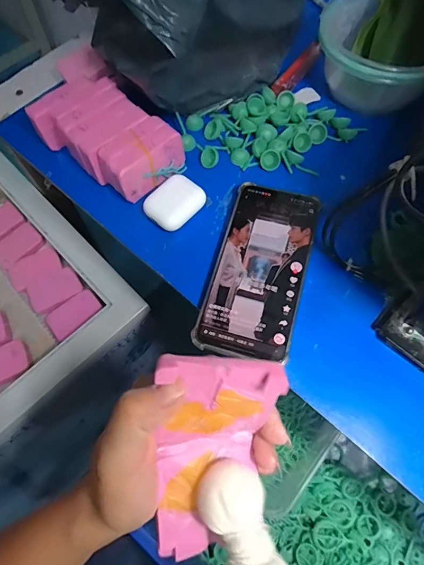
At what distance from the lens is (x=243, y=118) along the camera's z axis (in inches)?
15.22

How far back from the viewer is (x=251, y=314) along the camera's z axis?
0.983ft

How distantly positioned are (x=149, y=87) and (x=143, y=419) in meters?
0.287

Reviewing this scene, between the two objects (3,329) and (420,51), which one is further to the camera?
(3,329)

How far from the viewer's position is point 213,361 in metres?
0.191

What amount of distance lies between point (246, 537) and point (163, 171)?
0.966 ft

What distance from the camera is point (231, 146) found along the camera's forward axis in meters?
0.380

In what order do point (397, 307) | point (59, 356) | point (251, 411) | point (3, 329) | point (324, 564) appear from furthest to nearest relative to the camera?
point (3, 329) → point (59, 356) → point (324, 564) → point (397, 307) → point (251, 411)

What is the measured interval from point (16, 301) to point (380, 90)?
0.522 m

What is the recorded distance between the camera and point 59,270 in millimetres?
526

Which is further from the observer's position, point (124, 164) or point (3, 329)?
point (3, 329)

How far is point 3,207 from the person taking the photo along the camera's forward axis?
57.8 centimetres

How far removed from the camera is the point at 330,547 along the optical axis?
347mm

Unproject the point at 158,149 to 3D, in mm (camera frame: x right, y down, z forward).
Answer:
(-48, -118, 330)

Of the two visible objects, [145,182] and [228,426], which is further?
[145,182]

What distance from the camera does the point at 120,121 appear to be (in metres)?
0.342

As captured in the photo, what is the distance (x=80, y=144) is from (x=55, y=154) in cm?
7.1

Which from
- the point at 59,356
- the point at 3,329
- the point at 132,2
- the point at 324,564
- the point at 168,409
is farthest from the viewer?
the point at 3,329

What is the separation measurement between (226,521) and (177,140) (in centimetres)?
29.7

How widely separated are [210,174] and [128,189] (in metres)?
0.086

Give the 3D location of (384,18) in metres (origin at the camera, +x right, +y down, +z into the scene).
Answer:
(0.170, -0.260, 0.369)

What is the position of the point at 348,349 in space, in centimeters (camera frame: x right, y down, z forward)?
(11.1, 5.4, 30.0)

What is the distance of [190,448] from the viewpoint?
0.228 m
